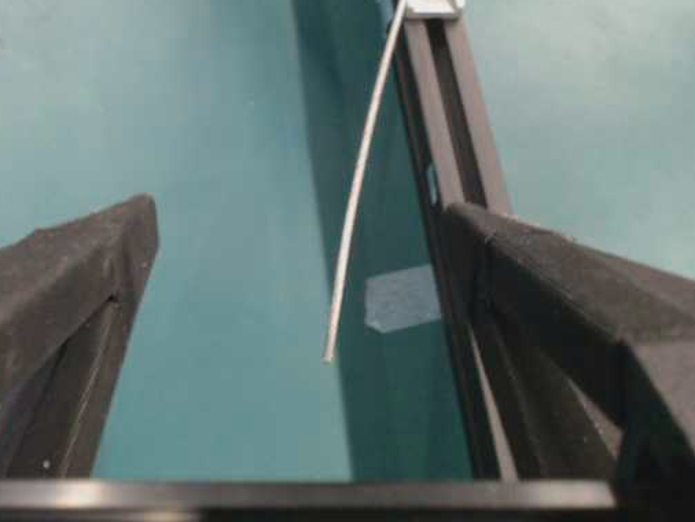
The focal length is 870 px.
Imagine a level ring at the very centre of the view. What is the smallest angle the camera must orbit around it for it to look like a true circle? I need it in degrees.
27
